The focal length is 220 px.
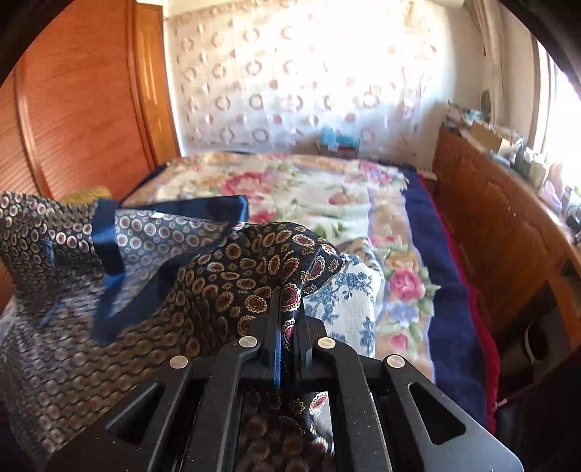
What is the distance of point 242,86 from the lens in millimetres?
1533

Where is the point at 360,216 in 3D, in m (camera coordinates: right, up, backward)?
(0.276, 0.088, -0.784)

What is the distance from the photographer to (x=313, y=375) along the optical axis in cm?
6.5

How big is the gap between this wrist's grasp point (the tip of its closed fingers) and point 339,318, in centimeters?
10.2

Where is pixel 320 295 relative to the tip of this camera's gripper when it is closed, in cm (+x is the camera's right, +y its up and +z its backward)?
(3.6, -2.2, -10.0)

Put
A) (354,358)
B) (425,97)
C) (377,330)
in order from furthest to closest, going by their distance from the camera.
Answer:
(425,97) → (377,330) → (354,358)

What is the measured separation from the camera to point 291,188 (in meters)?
0.965

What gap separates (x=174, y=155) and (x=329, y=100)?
5.186 ft

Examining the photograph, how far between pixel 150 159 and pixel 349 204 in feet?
3.784

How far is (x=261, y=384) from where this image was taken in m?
0.062

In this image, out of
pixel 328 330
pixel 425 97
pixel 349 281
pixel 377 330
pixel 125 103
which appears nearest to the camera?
pixel 328 330

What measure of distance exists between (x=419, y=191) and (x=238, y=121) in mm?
1580

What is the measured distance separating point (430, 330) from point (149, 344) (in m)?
0.565

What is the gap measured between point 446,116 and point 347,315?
1986 mm

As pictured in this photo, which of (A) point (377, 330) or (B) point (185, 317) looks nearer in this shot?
(B) point (185, 317)

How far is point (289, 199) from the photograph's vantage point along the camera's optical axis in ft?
2.952

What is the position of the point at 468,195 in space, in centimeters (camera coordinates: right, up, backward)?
(118.8, 29.6, -105.8)

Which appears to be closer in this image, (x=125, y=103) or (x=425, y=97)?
(x=125, y=103)

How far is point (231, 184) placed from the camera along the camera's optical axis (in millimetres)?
1023

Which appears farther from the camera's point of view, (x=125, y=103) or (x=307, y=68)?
(x=307, y=68)

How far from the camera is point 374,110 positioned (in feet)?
4.769

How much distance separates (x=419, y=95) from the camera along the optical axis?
124.2 centimetres

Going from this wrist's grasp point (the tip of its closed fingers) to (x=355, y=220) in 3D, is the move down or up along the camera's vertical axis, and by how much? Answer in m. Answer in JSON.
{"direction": "up", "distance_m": 0.107}

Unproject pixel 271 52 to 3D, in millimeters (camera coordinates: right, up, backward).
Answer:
(-105, 1496, -1302)

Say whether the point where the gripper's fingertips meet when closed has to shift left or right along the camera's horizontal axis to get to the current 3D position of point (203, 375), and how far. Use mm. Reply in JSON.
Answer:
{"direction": "left", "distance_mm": 30}

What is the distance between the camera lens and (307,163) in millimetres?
1139

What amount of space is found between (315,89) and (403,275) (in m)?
1.590
